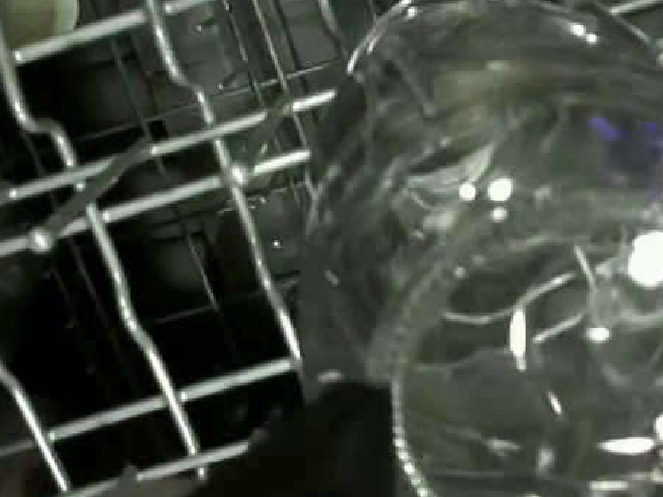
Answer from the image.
Distance, the point at <557, 494> to the point at <144, 76>, in centimeters? A rough figure will do. Write numbers in words.
fifty-eight centimetres
which is deeper the point at <144, 76> or the point at <532, 455>
the point at <144, 76>
Distance to the point at <252, 94> exceeds distance to the point at <557, 494> by how much, in centimeters? A rough figure will do. Write numbers in words.
fifty-three centimetres
Please tell me the depth of the point at <89, 61> as seen from the camera. Answer in centimeters. A rough figure will do. Write numbers in words.
sixty-nine centimetres
How far are the point at <504, 258> and the point at <532, 455> from each other, in centimeters? A rough figure will do. Write numbers in words.
three centimetres
